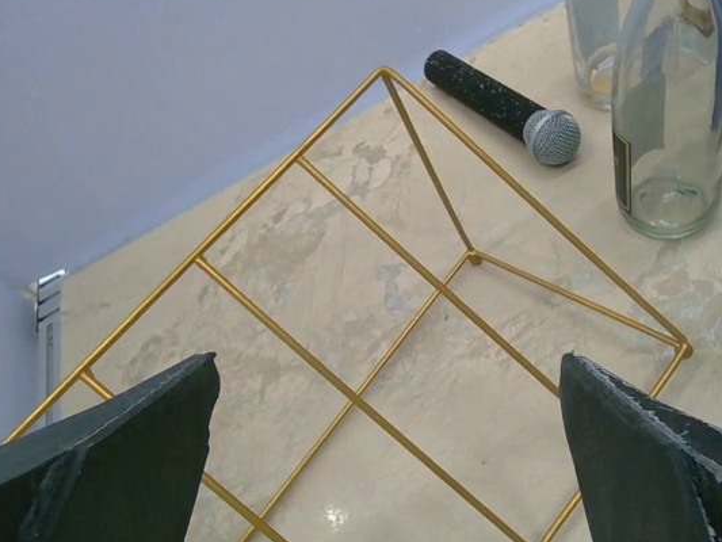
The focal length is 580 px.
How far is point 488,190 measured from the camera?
1.836 feet

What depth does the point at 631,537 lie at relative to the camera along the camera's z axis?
0.312ft

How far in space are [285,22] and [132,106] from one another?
19.1 centimetres

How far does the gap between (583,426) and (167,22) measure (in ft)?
2.041

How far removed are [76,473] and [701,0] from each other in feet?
1.237

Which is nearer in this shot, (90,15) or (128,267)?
(90,15)

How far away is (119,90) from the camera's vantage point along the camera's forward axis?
645 mm

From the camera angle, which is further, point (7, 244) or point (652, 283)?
point (7, 244)

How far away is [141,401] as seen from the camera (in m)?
0.112

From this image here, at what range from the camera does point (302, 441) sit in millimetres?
479

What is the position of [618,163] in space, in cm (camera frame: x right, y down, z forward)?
(19.6, -8.2, 42.5)

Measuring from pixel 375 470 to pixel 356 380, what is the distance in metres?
0.080

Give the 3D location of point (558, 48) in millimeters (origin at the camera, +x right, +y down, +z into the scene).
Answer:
(227, -256, 645)

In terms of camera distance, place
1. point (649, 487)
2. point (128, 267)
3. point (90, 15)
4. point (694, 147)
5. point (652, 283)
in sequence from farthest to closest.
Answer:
point (128, 267), point (90, 15), point (652, 283), point (694, 147), point (649, 487)

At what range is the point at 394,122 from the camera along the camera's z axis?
0.676 meters

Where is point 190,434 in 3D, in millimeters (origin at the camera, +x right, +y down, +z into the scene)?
(-37, 36, 132)

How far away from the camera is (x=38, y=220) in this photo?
0.716 metres

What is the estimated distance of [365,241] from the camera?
58.2cm

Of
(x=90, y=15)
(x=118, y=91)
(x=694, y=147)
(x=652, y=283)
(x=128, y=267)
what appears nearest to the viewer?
(x=694, y=147)

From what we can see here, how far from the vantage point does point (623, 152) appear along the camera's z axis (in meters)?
0.405

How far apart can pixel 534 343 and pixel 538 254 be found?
0.087m

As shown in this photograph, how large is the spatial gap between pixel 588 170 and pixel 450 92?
0.632 feet

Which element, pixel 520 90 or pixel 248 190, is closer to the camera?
pixel 520 90
